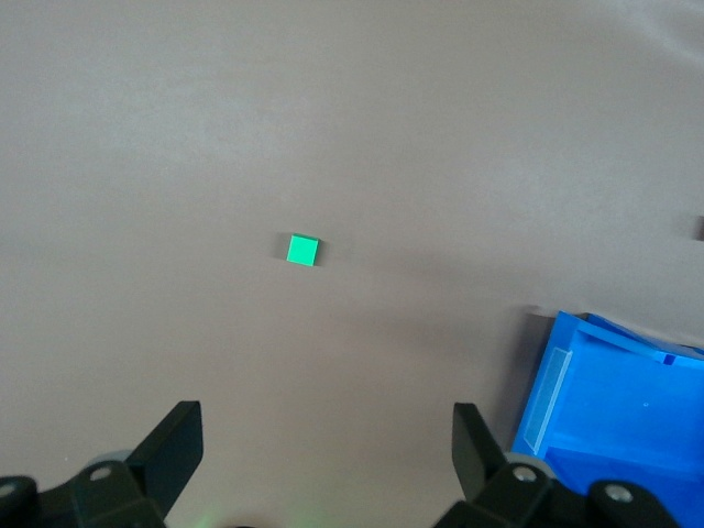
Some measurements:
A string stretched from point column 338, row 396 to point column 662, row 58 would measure 64.7 centimetres.
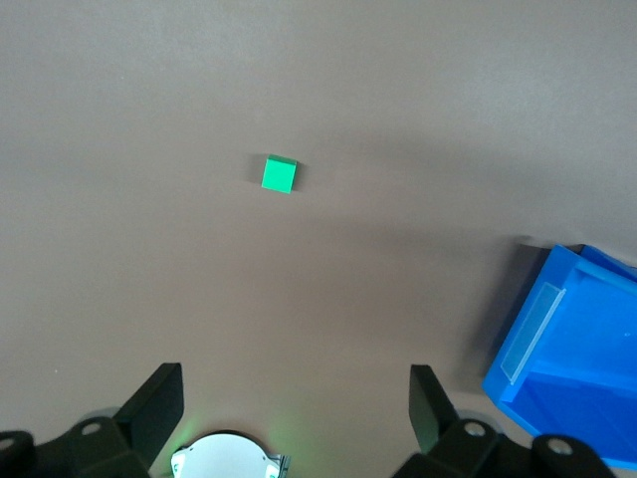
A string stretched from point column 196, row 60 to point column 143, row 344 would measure 40.7 centimetres.
